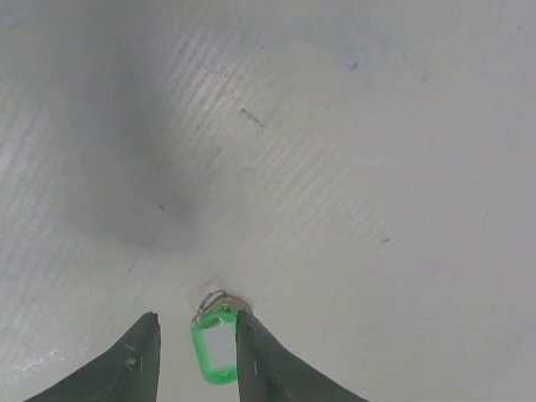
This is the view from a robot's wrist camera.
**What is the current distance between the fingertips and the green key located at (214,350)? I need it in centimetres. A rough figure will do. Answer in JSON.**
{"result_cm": 7}

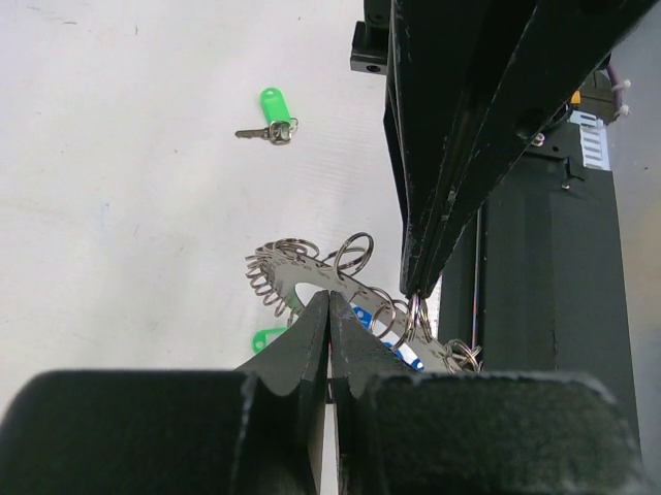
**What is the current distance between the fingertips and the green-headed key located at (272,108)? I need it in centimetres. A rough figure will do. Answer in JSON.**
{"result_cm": 30}

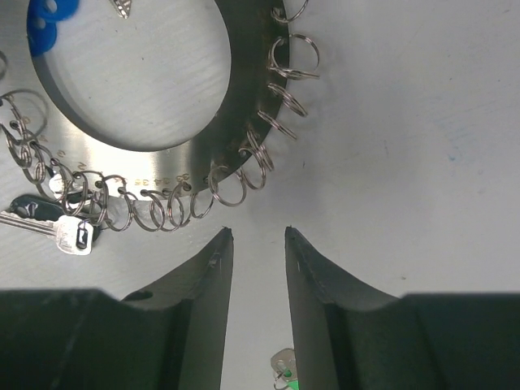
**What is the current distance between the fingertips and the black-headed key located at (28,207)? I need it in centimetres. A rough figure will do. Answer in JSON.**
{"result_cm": 13}

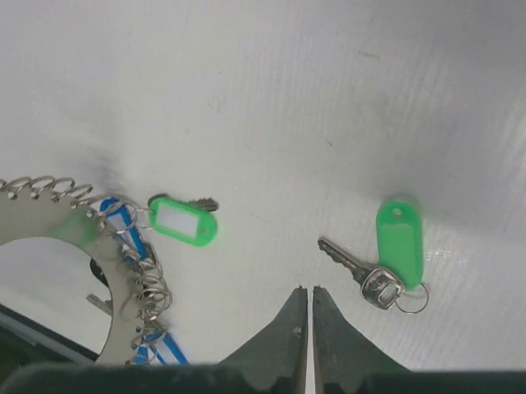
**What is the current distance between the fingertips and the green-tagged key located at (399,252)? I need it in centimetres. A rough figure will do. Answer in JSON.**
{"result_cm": 7}

